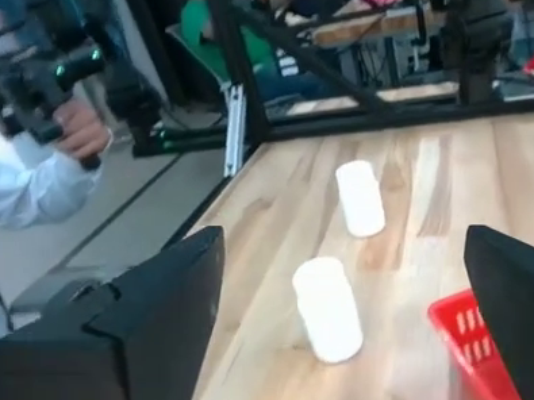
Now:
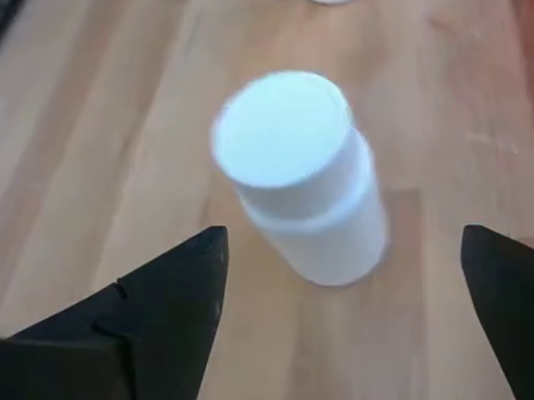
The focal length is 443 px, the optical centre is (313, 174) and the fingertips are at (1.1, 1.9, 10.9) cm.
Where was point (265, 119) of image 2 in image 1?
out of view
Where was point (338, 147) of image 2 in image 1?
out of view
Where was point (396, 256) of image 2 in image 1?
out of view
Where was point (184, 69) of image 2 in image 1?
[219, 394]
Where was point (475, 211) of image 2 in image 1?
out of view
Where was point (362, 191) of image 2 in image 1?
out of view
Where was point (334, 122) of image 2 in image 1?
out of view
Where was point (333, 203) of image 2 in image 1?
out of view
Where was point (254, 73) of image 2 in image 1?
out of view
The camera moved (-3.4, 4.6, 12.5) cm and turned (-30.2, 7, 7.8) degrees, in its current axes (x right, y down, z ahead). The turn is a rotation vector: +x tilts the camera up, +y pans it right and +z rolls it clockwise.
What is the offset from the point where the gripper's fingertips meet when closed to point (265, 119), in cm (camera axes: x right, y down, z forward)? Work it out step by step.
Same point in image 1: out of view, so can't triangulate
Depth by eye ≈ 11.0 cm
Right of the camera = (x - centre x) · depth / focal length = (265 - 313) · 11.0 / 443 = -1.2 cm
Down from the camera = (y - centre y) · depth / focal length = (119 - 174) · 11.0 / 443 = -1.4 cm
From the fingertips = (right, down, depth) - fingertips = (-1.2, -1.4, 11.0) - (1.1, 1.9, 10.9) = (-2.3, -3.3, 0.1) cm
Between the fingers? no
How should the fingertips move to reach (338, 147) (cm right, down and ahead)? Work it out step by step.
Same point in image 1: out of view, so can't triangulate
Depth by eye ≈ 10.1 cm
Right of the camera = (x - centre x) · depth / focal length = (338 - 313) · 10.1 / 443 = 0.6 cm
Down from the camera = (y - centre y) · depth / focal length = (147 - 174) · 10.1 / 443 = -0.6 cm
From the fingertips = (right, down, depth) - fingertips = (0.6, -0.6, 10.1) - (1.1, 1.9, 10.9) = (-0.5, -2.5, -0.8) cm
Between the fingers? no
